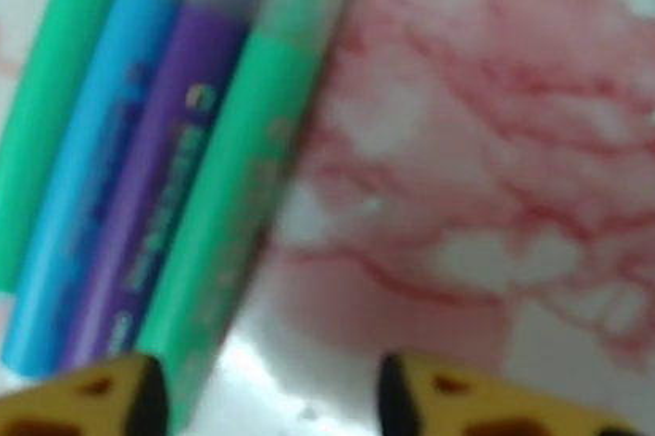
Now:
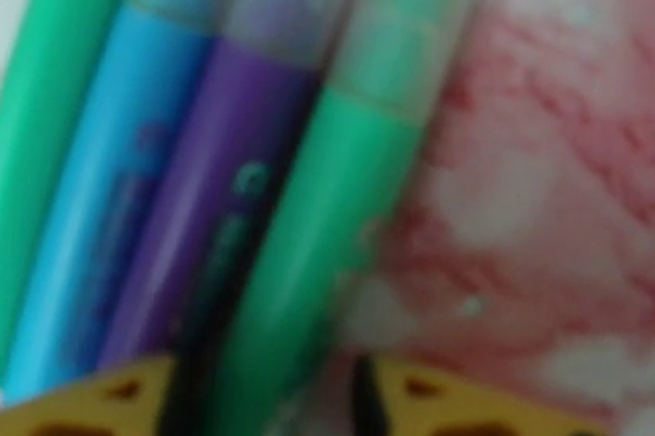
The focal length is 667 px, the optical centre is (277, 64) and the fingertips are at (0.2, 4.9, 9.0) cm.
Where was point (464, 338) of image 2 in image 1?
[370, 231]
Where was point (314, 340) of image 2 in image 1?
[249, 220]
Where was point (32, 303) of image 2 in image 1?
[45, 210]
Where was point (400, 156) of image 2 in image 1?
[302, 74]
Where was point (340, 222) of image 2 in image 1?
[260, 121]
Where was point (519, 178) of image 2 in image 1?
[402, 104]
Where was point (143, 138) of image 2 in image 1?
[132, 75]
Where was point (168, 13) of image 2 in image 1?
out of view
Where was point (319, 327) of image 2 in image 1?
[252, 209]
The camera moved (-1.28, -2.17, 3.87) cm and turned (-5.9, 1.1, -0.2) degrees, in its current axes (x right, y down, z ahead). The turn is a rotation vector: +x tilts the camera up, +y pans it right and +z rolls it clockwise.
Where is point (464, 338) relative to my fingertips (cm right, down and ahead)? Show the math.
In image 1: (370, 231)
Lens distortion: too large to triangulate
Estimated depth ≈ 9.1 cm
Right of the camera ≈ 2.9 cm
Down from the camera ≈ 4.2 cm
From the fingertips = (right, down, depth) − fingertips = (2.9, 4.2, 9.1) − (0.2, 4.9, 9.0) = (2.7, -0.7, 0.1) cm
Between the fingers? maybe
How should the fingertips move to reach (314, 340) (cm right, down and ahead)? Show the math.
In image 1: (249, 220)
Lens distortion: small
With the camera's turn undone = (249, 220) rotated by (5.9, -1.1, 0.2) degrees = (236, 149)
Shift in y = 149 − 340 = -191 px
Pixels from centre = 149 − 64 = 85 px
Depth = (focal length × move down − pixels from centre × move ahead) ÷ shift = (667 × (-2.17) − 85 × 3.87) ÷ (-191) = (-1447.39 − 328.95) ÷ (-191) = -1776.34 ÷ (-191) = 9.3 cm
Right of the camera ≈ 0.6 cm
Down from the camera ≈ 4.1 cm
From the fingertips = (right, down, depth) − fingertips = (0.6, 4.1, 9.3) − (0.2, 4.9, 9.0) = (0.4, -0.8, 0.3) cm
Between the fingers? maybe
